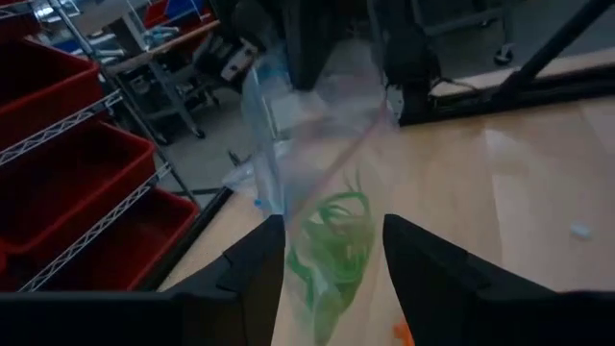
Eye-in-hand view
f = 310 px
1. How far off is the spot at (485,209) from whoever took this picture?
Approx. 0.385 meters
2. Camera-to-spot at (512,243) range?
Approx. 0.334 meters
3. Is the spot at (189,23) out past 2 meters from the camera? Answer yes or no.
Yes
4. Could you check if the spot at (78,168) is closer to the camera than 2 meters? Answer yes or no.
Yes
5. What is the Euclidean distance between the spot at (512,243) and the spot at (78,168)?
Approx. 1.360 meters
6. Along the viewing direction, how far away is the spot at (113,28)?
Approx. 3.818 meters
7. How far is the spot at (429,222) from where the picture was taken?
Approx. 0.401 meters
8. Estimate depth: the spot at (18,37).
Approx. 0.966 meters
